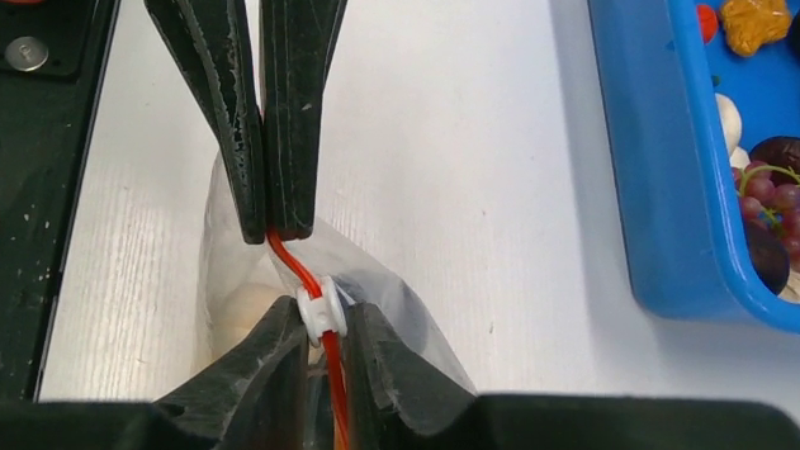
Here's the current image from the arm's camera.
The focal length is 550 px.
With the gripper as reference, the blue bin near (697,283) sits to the right.
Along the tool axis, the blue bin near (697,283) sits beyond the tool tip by 4.9 inches.
